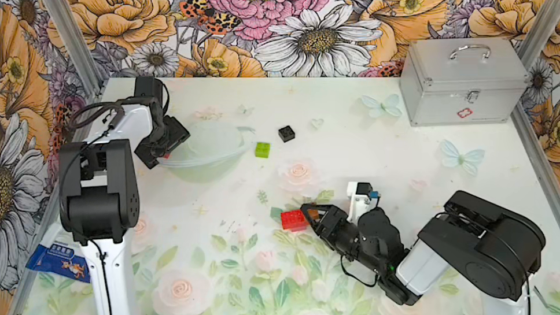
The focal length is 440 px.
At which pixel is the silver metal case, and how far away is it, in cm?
(462, 81), 105.3 cm
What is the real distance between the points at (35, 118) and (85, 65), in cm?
25.4
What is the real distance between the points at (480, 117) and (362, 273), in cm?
55.5
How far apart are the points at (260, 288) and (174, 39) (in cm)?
66.9
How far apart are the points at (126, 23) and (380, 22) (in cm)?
65.4
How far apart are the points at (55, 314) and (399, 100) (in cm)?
93.8
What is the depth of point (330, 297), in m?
0.865
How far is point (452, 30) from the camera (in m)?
1.154
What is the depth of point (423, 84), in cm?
104.3
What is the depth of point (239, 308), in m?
0.852
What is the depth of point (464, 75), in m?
1.051
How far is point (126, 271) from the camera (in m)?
0.627
